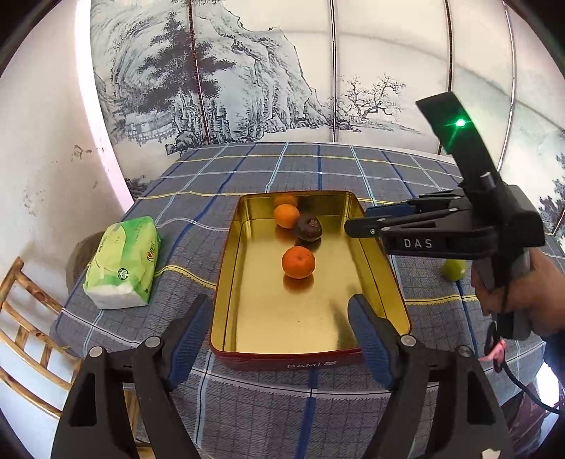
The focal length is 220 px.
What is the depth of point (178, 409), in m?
0.146
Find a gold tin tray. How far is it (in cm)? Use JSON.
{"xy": [267, 313], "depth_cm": 23.1}
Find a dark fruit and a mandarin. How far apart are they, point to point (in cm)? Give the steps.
Dark fruit: pixel (309, 228), depth ≈ 29.5 cm
Mandarin: pixel (299, 262), depth ≈ 24.5 cm
Difference across the image ≈ 4.4 cm
Depth difference = 29.5 - 24.5 = 5.0 cm
Straight-line distance = sqrt(difference across the image^2 + depth difference^2) = sqrt(4.4^2 + 5.0^2) = 6.7 cm
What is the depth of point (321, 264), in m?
0.278
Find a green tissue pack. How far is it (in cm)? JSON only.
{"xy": [118, 281], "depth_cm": 21.3}
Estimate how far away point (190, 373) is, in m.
0.176
